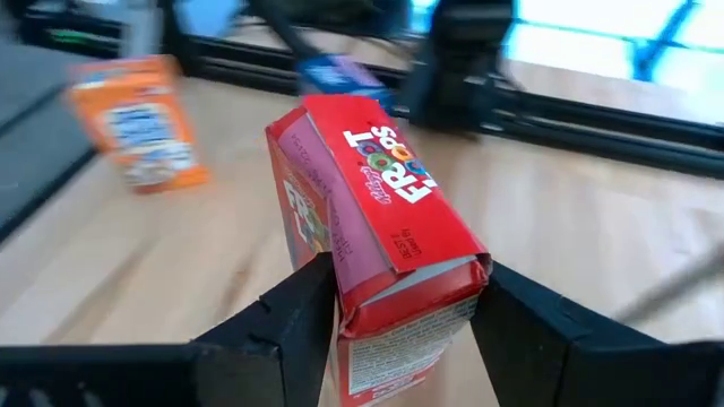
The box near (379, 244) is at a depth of 7.8 centimeters.
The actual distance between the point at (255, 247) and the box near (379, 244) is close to 28.4 centimeters.
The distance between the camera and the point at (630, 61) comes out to 220.6 centimeters.
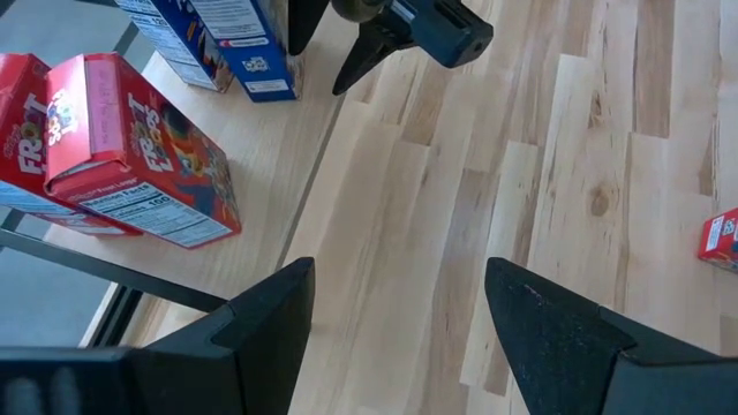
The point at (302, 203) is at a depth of 29.2 centimeters.
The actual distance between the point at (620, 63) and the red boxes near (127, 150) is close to 55.0 centimeters.
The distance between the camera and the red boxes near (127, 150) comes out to 17.6 centimeters.
